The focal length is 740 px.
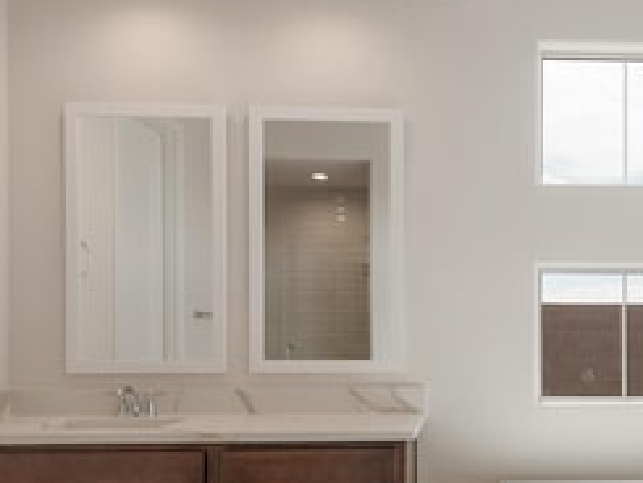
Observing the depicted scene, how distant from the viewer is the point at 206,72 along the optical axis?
311 centimetres

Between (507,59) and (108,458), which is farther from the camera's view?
(507,59)

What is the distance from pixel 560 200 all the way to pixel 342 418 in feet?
3.86

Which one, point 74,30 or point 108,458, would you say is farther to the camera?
point 74,30

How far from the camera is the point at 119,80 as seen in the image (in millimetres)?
3169

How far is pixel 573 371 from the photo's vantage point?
9.17 ft

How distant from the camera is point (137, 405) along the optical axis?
115 inches

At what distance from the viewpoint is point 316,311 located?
2.91m

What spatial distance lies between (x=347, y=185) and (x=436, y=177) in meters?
0.34

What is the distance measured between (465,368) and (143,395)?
3.96 feet

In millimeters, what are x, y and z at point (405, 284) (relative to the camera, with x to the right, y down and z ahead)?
(330, 168, 2850)

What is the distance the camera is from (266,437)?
90.6 inches

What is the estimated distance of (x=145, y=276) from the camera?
3.05 metres

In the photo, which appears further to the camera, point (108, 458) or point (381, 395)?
point (381, 395)

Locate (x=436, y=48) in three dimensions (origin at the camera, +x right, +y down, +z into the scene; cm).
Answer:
(47, -73, 297)

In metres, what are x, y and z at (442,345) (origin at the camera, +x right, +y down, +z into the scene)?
(0.47, 0.40, 2.81)

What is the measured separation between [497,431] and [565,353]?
16.7 inches

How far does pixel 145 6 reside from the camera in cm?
318

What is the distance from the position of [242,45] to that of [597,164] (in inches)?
56.8

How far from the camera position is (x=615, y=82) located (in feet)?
9.68

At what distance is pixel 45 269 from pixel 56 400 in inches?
19.6
